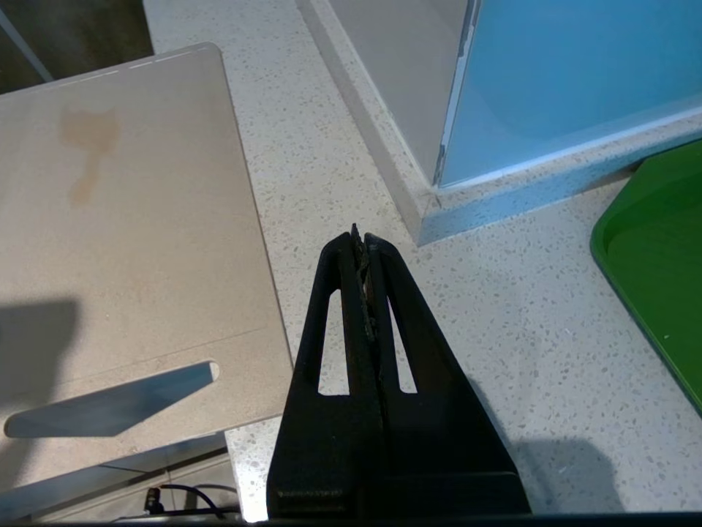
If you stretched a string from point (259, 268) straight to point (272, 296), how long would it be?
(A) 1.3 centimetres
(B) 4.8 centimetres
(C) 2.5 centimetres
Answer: C
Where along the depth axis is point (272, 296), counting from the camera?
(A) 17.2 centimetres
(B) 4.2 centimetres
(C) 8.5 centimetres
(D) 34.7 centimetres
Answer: D
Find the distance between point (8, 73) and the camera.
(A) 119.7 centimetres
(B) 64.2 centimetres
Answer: B
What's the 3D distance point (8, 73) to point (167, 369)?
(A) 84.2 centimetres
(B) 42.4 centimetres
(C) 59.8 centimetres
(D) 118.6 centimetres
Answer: C
